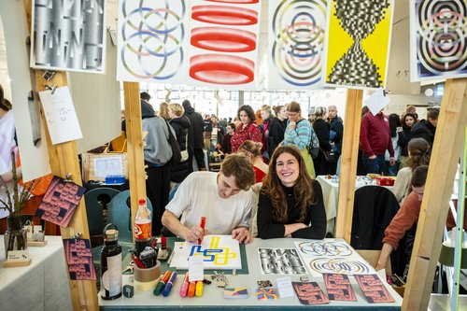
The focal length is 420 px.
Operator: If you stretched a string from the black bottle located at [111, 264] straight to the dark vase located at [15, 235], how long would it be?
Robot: 0.58 metres
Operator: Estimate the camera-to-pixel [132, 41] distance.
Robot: 1.36 metres
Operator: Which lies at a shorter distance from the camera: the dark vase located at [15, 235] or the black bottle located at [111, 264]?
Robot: the black bottle
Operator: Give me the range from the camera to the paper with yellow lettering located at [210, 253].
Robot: 1.78 metres
